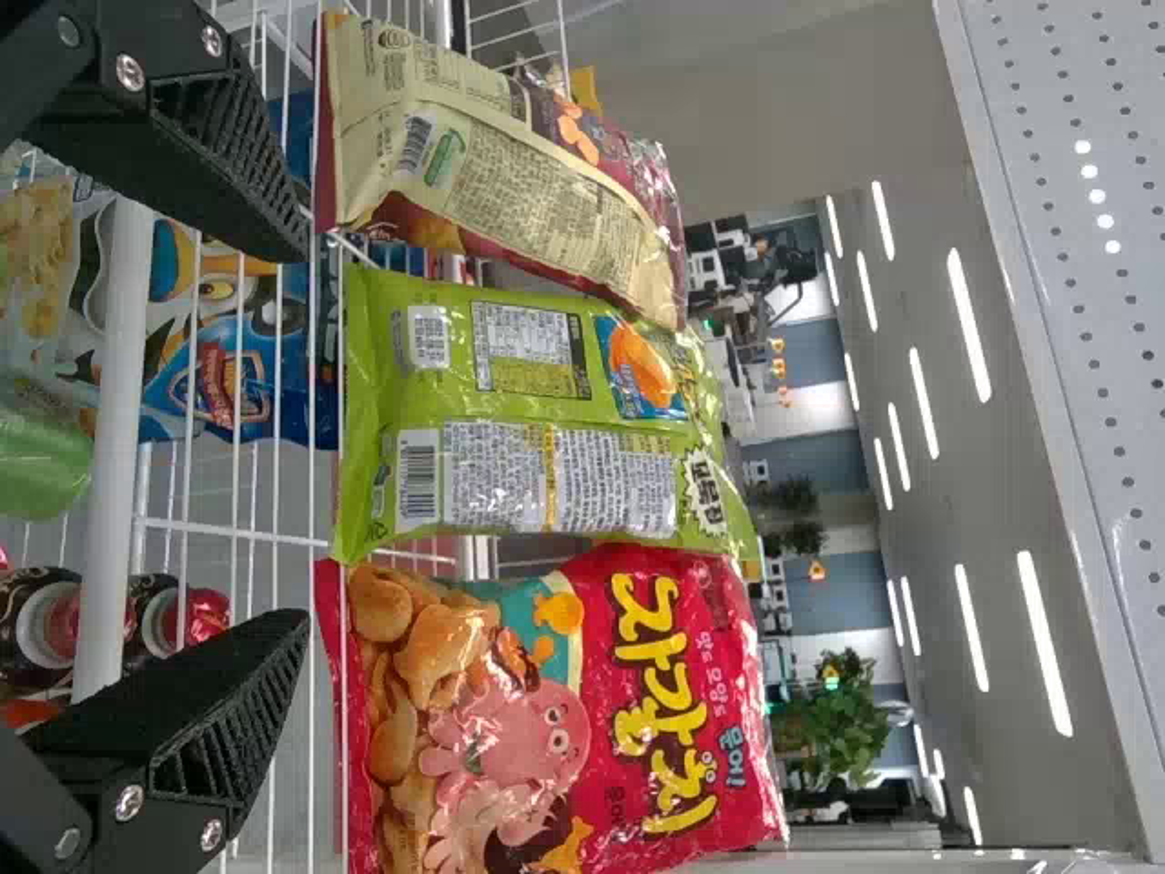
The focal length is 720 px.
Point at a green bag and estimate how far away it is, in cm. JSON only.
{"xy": [512, 410], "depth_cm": 37.2}
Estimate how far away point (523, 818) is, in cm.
32.6
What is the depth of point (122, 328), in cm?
24.1
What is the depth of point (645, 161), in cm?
47.5
